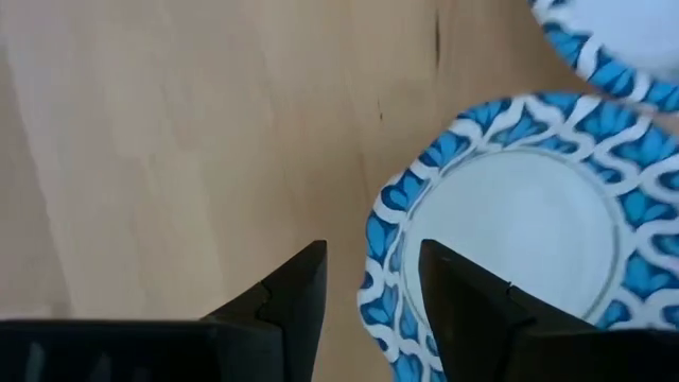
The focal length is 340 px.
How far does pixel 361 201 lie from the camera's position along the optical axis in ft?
0.680

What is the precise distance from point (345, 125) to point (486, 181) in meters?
0.089

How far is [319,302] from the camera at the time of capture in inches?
3.51

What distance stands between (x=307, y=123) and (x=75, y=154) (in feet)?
0.443

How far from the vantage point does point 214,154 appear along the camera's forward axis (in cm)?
20.0

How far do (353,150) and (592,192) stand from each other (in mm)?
141

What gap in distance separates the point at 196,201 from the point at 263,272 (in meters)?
0.058

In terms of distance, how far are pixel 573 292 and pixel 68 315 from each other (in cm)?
31.0

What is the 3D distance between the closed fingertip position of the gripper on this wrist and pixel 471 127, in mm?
87

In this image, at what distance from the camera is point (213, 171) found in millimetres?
201

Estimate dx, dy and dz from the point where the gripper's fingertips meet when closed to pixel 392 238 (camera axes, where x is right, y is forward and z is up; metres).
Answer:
(0.013, 0.055, -0.002)

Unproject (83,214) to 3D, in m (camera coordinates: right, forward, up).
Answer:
(-0.153, 0.201, -0.012)

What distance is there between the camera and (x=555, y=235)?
8.13 inches

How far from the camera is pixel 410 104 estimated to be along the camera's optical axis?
0.663 feet

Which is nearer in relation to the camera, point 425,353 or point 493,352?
point 493,352

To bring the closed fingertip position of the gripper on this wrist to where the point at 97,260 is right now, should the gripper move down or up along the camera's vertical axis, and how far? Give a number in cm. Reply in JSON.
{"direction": "down", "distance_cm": 2.1}

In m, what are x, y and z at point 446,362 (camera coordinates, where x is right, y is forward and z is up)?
(0.025, 0.083, -0.041)

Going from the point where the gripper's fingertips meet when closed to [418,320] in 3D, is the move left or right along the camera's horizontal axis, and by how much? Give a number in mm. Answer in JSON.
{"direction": "right", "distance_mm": 31}

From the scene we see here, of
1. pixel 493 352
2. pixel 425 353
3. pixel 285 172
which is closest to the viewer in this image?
pixel 493 352

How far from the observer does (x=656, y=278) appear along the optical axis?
0.187 metres

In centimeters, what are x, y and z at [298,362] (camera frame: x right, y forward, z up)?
(-0.9, 6.9, -3.4)

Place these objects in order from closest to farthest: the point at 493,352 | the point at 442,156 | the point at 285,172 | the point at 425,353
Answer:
1. the point at 493,352
2. the point at 442,156
3. the point at 425,353
4. the point at 285,172

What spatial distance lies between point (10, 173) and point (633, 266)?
36.2cm

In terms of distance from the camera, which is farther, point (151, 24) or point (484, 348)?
point (151, 24)

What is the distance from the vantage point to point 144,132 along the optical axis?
0.197 meters

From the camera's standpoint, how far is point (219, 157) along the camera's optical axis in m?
0.201
